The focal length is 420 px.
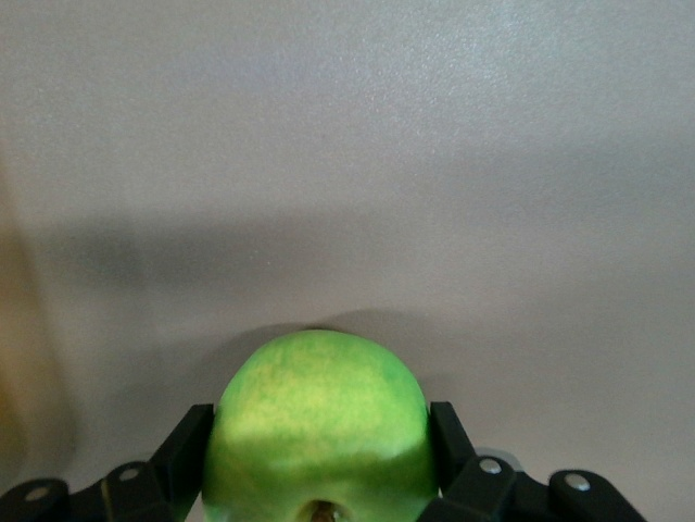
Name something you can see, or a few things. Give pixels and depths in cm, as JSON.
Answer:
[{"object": "apple", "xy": [317, 430], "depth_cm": 11.5}]

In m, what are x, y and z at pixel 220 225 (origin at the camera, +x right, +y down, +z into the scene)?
(-0.049, -0.014, 0.159)

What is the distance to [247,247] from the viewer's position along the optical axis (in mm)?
162

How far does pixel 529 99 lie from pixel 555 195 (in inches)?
1.49

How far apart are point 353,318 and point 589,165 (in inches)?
4.31

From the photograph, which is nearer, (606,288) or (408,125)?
(408,125)

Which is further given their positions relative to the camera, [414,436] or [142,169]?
[142,169]

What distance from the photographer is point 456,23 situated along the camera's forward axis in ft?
0.480

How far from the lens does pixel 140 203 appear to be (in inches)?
6.13

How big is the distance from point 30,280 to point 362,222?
0.425 ft

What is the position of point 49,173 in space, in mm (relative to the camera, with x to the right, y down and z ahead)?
(-109, -32, 151)

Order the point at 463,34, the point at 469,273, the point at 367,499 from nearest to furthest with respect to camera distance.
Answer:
the point at 367,499, the point at 463,34, the point at 469,273

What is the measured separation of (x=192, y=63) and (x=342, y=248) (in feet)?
0.276

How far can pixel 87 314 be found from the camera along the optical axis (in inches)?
6.49

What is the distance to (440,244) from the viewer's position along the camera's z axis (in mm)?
166

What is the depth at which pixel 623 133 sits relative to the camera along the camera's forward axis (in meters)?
0.159

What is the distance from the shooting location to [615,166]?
6.38 inches

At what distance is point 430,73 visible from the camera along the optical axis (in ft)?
0.492
